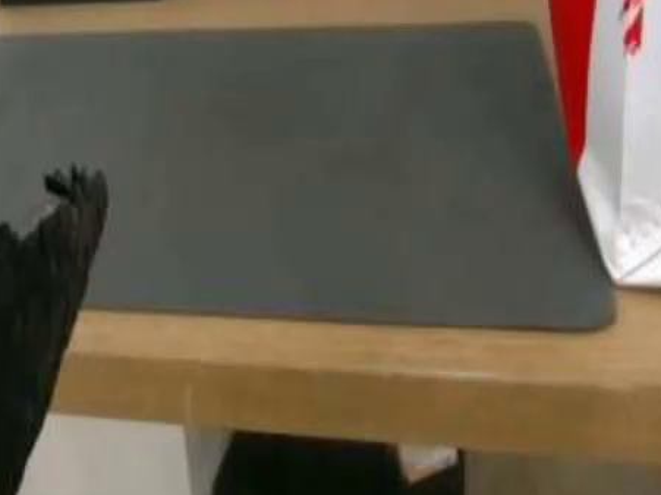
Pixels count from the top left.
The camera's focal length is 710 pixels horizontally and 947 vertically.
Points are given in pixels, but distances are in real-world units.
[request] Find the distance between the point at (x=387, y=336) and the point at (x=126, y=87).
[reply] 34.5cm
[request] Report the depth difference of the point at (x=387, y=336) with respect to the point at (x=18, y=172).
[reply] -16.0cm
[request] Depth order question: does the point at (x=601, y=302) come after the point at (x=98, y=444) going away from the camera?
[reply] No
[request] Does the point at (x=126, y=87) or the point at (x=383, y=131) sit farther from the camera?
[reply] The point at (x=126, y=87)
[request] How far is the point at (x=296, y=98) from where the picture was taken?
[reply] 48.7cm
